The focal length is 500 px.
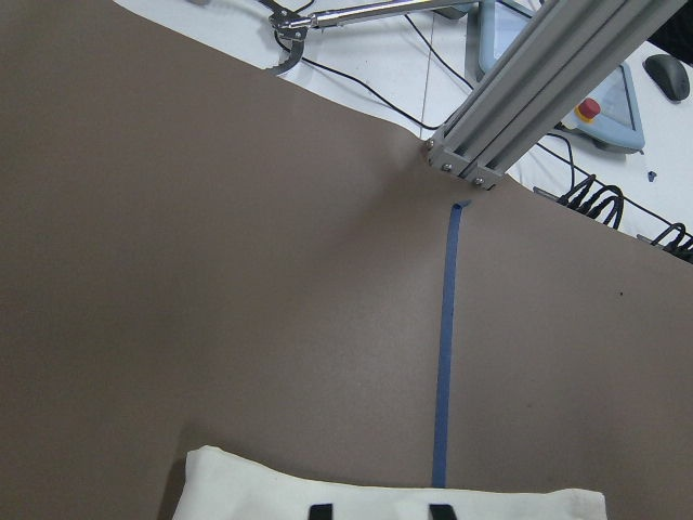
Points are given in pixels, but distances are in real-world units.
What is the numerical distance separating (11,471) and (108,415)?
1.87 inches

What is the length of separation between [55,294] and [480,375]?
0.284m

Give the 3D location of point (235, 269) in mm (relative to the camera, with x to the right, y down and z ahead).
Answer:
(-73, 4, 332)

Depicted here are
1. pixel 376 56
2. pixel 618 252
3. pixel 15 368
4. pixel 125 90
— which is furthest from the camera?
pixel 376 56

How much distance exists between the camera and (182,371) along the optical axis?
29.0cm

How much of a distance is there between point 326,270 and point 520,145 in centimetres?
19.4

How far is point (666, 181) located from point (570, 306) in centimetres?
52.9

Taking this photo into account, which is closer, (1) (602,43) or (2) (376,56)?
(1) (602,43)

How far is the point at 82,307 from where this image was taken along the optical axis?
284 mm

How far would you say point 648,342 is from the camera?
1.517 feet

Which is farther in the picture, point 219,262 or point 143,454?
point 219,262

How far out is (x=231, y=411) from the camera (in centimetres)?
29.0

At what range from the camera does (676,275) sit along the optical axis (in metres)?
0.529

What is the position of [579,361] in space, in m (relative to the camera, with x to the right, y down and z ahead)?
(0.193, 0.082, 0.418)

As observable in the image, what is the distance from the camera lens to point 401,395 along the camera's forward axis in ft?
1.106

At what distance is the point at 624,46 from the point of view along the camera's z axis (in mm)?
330

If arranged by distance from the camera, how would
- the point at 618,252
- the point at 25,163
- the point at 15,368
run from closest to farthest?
the point at 15,368 → the point at 25,163 → the point at 618,252

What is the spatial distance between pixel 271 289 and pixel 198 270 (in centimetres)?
4.8

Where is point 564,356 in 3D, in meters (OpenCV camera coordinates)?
(0.179, 0.077, 0.413)

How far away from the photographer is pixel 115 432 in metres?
0.262

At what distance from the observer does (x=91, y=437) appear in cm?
25.7

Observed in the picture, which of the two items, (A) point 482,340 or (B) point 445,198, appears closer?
(A) point 482,340

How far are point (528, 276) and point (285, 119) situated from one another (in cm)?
24.7
